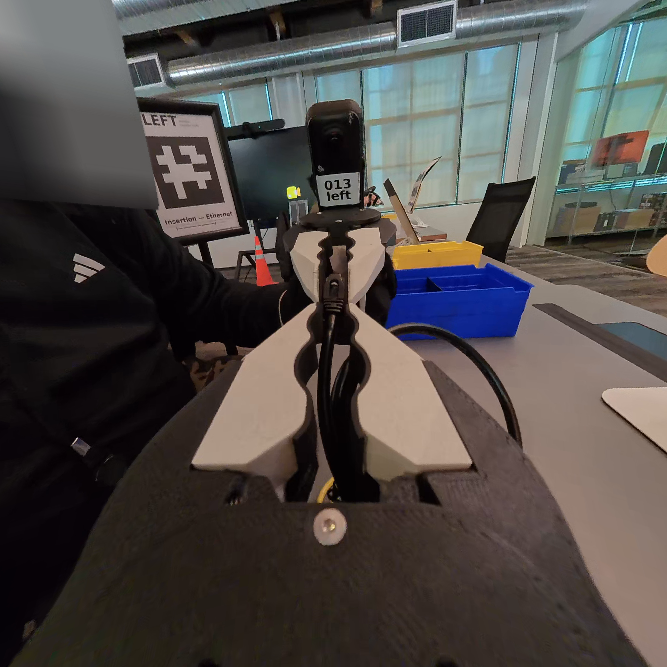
1. What's the depth to point (559, 313), in millimeters? Write numbers in words.
six hundred sixteen millimetres
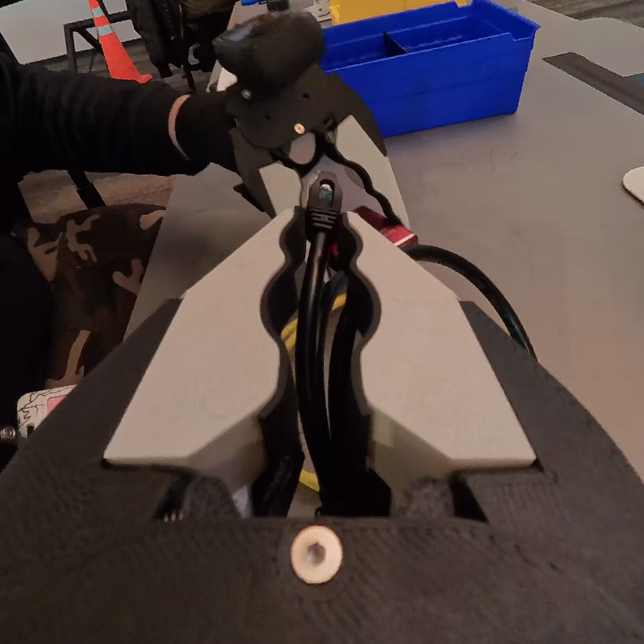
2. What's the depth to point (27, 336), in millimeters? Write numbers in words.
three hundred fifty-six millimetres
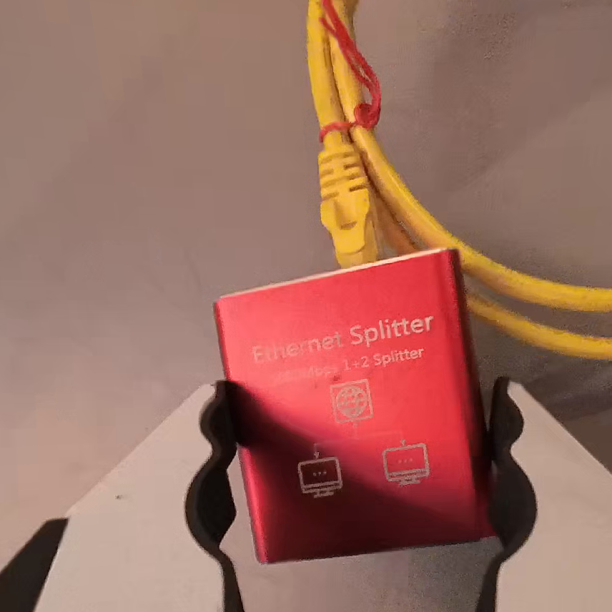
3. What's the depth to point (234, 389), in millimeters? Write numbers in words.
one hundred thirty-three millimetres
